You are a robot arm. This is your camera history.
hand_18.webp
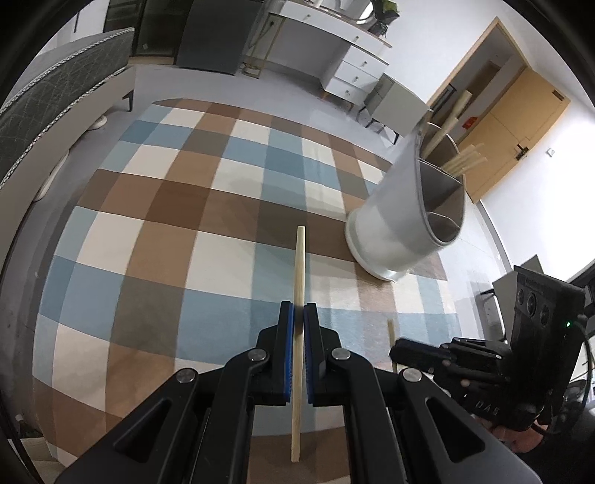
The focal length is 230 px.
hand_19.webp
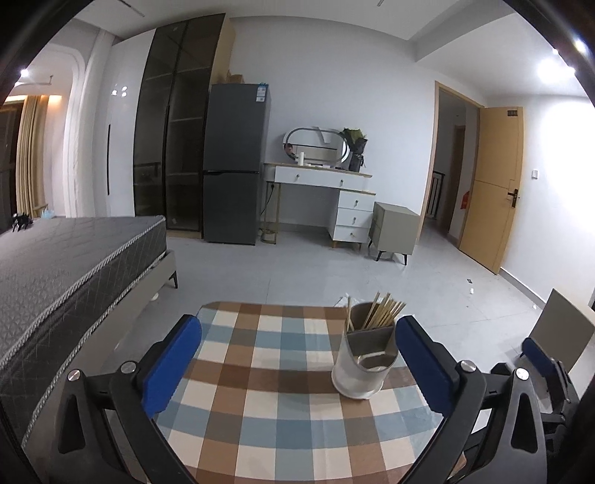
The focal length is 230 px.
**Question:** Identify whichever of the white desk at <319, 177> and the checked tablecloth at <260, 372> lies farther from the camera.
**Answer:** white desk

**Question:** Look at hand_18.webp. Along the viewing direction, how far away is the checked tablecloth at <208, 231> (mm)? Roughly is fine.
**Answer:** 229

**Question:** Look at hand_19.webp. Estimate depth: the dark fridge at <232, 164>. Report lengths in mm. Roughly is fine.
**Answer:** 1714

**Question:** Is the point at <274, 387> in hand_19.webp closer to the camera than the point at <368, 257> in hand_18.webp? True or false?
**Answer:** false

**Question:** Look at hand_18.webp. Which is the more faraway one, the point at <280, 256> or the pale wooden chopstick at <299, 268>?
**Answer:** point at <280, 256>

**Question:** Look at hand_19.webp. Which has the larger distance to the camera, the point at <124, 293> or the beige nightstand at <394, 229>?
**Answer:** beige nightstand at <394, 229>

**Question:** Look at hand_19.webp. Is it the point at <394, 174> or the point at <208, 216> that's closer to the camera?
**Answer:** point at <208, 216>

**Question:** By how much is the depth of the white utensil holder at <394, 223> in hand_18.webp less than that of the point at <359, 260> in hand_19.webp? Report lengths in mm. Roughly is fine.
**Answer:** 1763

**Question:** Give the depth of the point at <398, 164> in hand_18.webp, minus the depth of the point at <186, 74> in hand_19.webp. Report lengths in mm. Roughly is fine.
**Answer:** -1215

